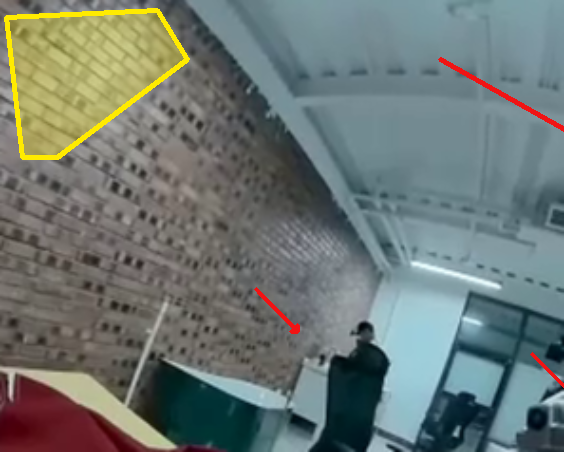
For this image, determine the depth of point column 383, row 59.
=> 227cm.
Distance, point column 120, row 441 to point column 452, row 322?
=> 477cm.
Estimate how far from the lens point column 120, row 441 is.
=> 35cm.
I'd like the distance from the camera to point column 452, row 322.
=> 418cm.
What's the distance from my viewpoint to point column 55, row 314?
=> 129cm.
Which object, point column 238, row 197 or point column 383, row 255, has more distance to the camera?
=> Point column 383, row 255.
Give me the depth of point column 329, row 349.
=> 399cm.
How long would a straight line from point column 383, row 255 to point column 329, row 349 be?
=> 154cm.
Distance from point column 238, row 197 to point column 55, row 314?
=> 134cm.
